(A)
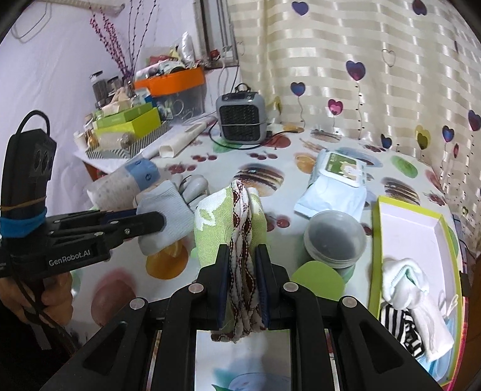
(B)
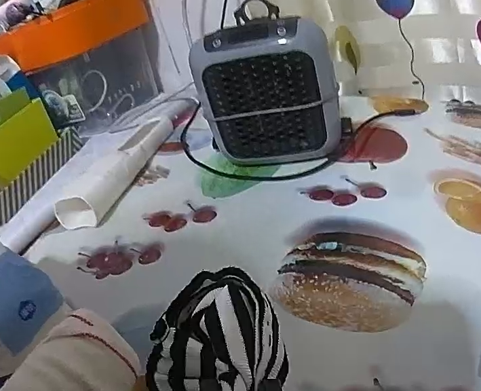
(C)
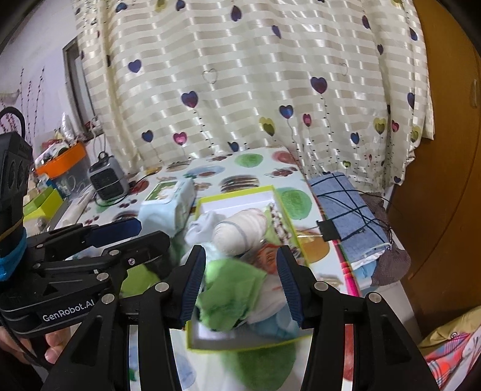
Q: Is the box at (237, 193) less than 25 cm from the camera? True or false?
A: False.
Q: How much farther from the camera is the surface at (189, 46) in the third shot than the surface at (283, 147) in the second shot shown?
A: 7.7 cm.
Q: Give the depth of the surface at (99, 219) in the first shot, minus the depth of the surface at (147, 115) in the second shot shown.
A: -48.3 cm.
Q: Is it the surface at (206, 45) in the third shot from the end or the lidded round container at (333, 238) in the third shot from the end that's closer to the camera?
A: The lidded round container at (333, 238) in the third shot from the end.
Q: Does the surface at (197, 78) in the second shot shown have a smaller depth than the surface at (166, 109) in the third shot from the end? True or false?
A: True.
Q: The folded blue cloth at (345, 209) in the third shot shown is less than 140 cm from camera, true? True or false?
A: True.
